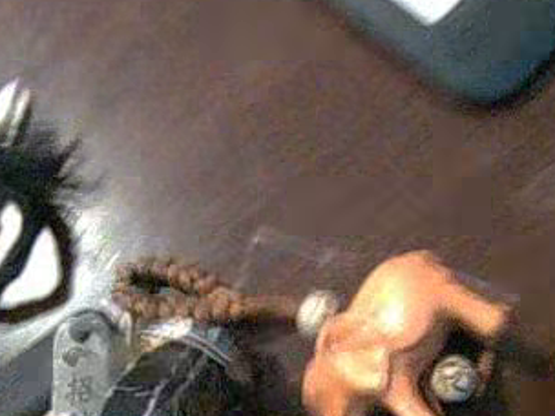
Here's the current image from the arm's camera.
**Question:** Answer this for the image: the spot at pixel (88, 152) closer to the camera than the orange charm at (389, 354)? Answer yes or no.
**Answer:** No

**Question:** Let me know the depth of the spot at pixel (172, 411). Measure in centimetres.
**Answer:** 8.2

**Question:** Find the distance between the orange charm at (389, 354) and the spot at pixel (501, 41). Measure in centimetres.
**Answer:** 5.3

**Question:** Guess how far the spot at pixel (31, 285) is from the lens. Measure in centimetres.
**Answer:** 12.9

